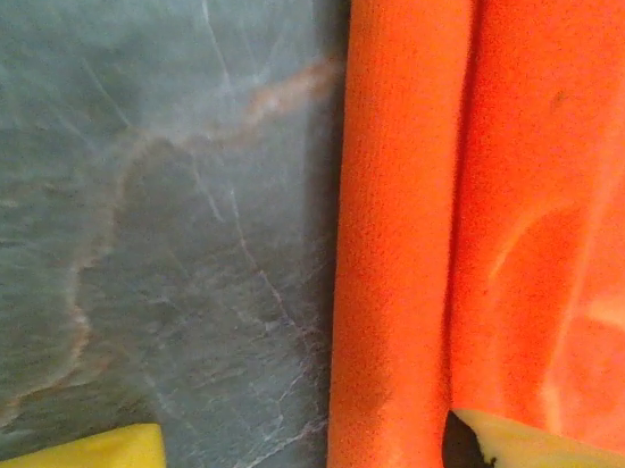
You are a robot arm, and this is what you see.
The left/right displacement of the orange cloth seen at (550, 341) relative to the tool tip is 66 millimeters to the right.
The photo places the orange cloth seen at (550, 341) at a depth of 118 millimeters.
